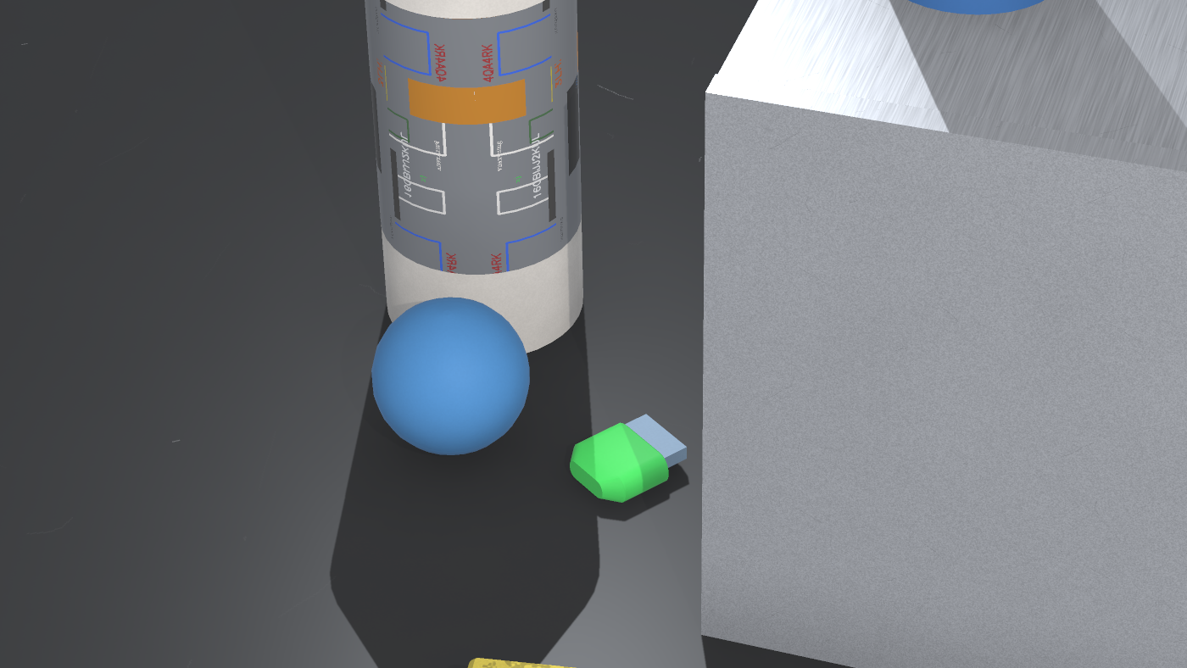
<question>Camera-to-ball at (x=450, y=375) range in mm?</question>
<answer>About 1054 mm.</answer>
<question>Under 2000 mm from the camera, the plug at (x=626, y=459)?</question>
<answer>Yes.</answer>
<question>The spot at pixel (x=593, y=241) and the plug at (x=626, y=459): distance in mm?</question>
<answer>About 150 mm.</answer>
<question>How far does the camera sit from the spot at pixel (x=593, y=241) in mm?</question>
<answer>About 1196 mm.</answer>
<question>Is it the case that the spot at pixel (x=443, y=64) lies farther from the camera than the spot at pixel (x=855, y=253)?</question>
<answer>Yes.</answer>
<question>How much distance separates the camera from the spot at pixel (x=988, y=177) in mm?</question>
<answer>About 869 mm.</answer>
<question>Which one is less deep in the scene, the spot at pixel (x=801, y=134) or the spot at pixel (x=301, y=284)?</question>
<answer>The spot at pixel (x=801, y=134).</answer>
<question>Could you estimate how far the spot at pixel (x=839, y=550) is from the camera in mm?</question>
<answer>About 972 mm.</answer>
